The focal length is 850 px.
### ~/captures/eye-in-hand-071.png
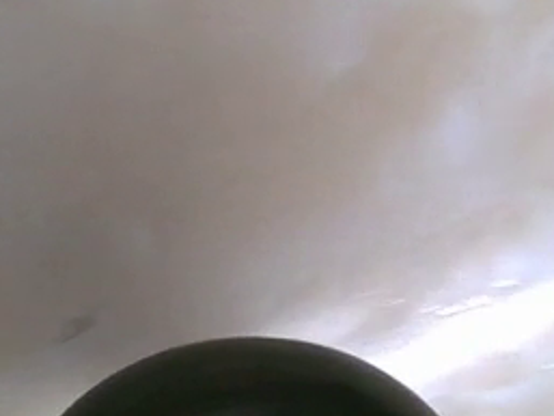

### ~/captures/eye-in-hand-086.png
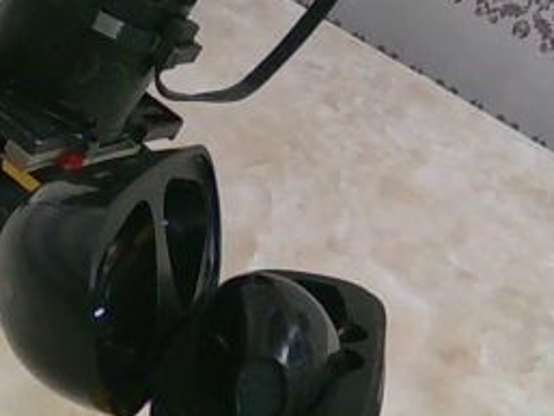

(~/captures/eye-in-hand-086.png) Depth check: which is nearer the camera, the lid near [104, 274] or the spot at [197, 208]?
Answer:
the lid near [104, 274]
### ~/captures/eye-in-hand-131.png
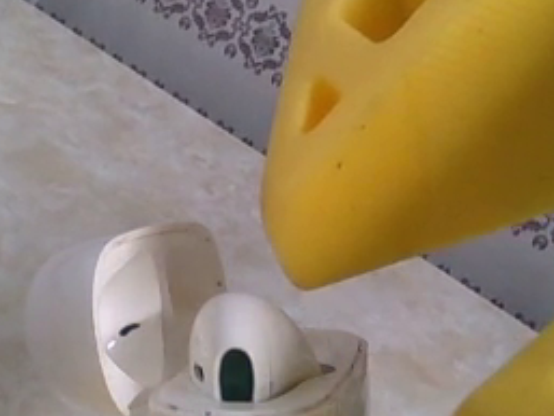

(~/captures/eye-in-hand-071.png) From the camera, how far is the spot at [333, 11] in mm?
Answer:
135 mm
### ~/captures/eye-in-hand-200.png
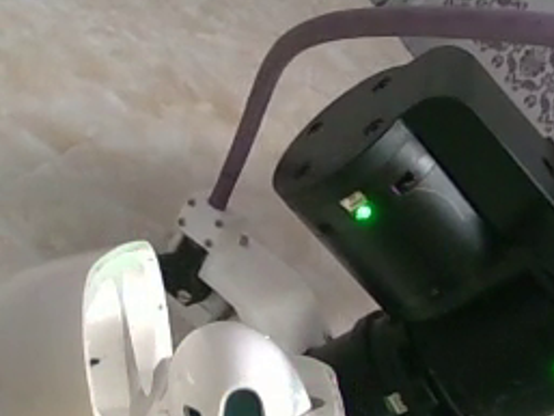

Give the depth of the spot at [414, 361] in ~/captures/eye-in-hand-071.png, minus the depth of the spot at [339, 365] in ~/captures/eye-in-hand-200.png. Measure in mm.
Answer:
-156 mm
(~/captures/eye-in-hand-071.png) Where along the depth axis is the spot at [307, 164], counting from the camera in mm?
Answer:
137 mm
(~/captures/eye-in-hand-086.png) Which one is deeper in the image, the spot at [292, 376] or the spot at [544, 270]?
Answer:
the spot at [544, 270]
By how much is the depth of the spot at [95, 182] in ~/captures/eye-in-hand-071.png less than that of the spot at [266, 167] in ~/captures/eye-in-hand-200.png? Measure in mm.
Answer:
485 mm
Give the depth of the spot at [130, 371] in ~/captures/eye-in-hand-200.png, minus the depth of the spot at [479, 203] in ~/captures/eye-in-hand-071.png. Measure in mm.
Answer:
-57 mm
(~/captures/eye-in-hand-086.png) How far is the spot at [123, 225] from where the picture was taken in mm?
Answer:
78 mm
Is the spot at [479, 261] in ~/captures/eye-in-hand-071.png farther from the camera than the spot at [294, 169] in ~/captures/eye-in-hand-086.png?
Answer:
no
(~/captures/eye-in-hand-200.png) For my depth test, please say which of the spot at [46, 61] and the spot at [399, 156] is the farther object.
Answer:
the spot at [46, 61]
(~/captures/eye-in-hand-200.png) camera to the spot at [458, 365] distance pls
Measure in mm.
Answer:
277 mm
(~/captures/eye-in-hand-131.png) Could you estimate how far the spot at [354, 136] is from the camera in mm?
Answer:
89 mm
